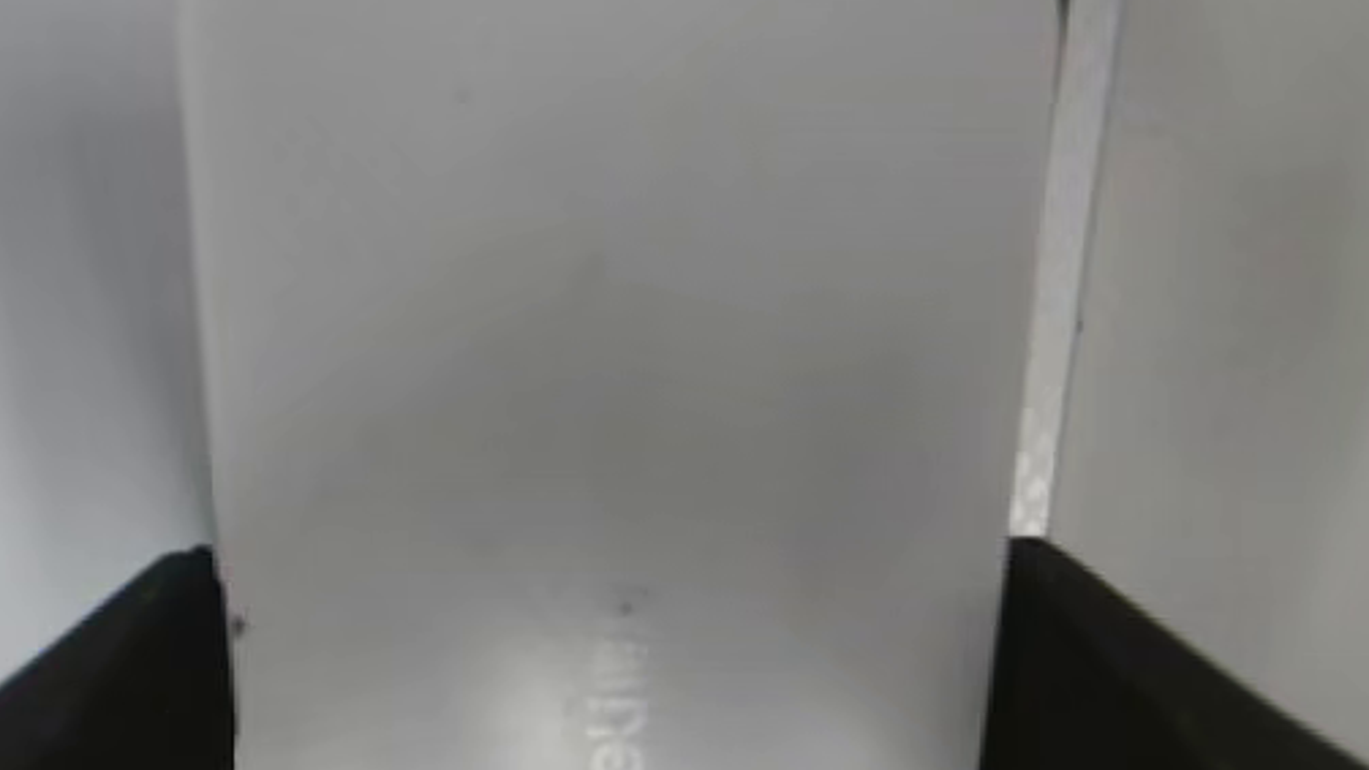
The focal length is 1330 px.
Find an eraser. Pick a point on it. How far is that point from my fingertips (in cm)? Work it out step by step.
Where the fingertips would meet: pixel (597, 638), depth ≈ 12.1 cm
Eraser: pixel (605, 382), depth ≈ 10.2 cm
Forward = object depth − fingertip depth = 10.2 − 12.1 = -1.9 cm
Right of the fingertips ≈ 0.1 cm
Down from the fingertips ≈ -2.4 cm
Straight-line distance = √(forward² + right² + down²) = √((-1.9)² + 0.1² + (-2.4)²) = 3.1 cm
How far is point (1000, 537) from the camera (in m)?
0.111
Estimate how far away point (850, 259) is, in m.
0.102
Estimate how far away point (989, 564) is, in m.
0.111
